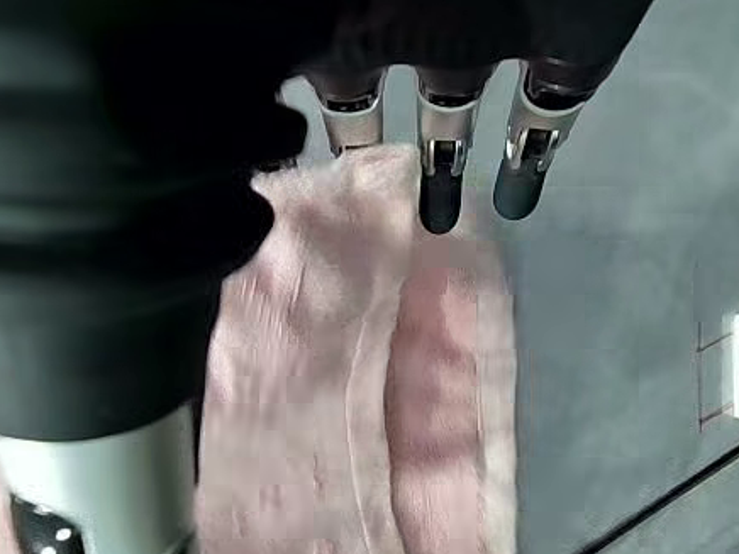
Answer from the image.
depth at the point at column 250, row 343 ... 7.5 inches
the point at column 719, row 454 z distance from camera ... 15.3 inches
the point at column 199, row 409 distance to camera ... 3.0 inches
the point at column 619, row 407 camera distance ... 13.4 inches
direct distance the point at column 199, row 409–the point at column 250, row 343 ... 4.5 inches
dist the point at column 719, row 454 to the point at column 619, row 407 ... 4.9 inches
